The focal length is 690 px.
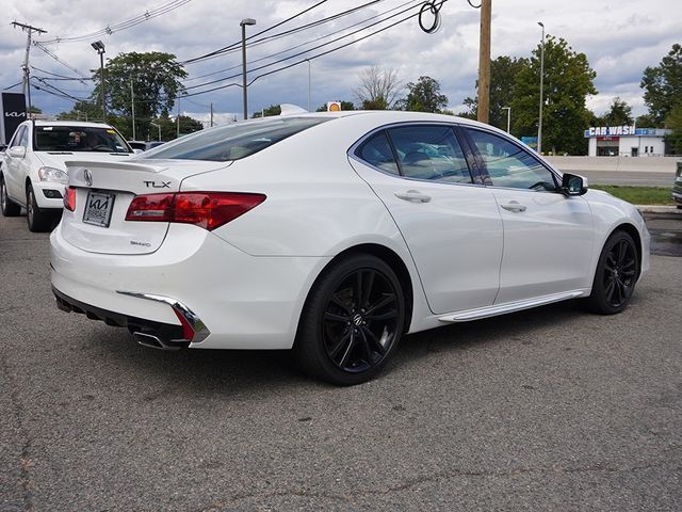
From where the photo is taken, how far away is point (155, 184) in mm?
3490

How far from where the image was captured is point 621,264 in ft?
19.3

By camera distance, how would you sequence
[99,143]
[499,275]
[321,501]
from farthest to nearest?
[99,143] > [499,275] > [321,501]

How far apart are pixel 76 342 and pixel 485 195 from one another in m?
2.93

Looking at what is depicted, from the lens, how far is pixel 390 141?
4305 millimetres

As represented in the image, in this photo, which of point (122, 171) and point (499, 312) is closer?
point (122, 171)

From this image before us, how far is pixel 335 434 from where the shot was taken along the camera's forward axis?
3.23m

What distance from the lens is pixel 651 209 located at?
1636 cm

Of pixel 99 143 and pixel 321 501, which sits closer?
pixel 321 501

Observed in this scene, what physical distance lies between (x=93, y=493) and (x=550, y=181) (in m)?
3.95

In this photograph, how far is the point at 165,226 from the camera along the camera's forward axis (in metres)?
3.45

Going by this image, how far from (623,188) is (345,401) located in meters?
21.6

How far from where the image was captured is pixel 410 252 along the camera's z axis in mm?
4074

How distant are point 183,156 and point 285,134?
25.5 inches

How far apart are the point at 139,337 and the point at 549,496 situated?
6.80ft

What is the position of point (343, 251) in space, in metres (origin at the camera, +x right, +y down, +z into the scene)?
(0.01, -0.03, 3.75)

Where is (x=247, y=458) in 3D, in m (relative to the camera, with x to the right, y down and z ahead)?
(-0.40, 0.87, 2.97)

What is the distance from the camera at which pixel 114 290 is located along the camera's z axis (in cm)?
353

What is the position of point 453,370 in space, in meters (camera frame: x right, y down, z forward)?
(0.69, 0.70, 4.23)

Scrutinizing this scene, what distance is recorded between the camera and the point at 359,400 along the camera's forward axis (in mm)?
3688

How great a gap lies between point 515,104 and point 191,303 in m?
73.6

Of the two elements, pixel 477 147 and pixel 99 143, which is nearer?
pixel 477 147

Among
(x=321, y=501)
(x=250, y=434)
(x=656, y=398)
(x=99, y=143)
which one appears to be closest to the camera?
(x=321, y=501)
